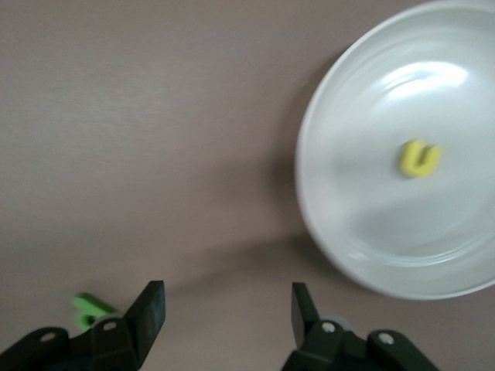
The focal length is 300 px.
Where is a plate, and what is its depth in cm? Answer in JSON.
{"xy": [399, 212], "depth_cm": 22.4}
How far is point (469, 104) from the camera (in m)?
0.211
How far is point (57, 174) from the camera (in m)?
0.219
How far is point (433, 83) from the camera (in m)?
0.209
